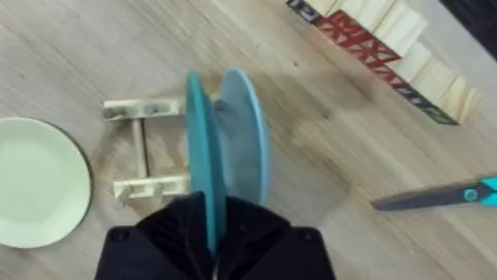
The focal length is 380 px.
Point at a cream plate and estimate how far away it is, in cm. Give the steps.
Location: (22, 189)
Edges: (21, 118), (21, 247)
Apparent span = 247 - 118 = 129 px
Real span ~ 11.3 cm
Distance from the camera = focal length * real span / apparent span = 380 * 11.3 / 129 = 33.3 cm
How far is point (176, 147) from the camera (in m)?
0.335
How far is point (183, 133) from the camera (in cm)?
33.4
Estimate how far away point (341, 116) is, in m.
0.343
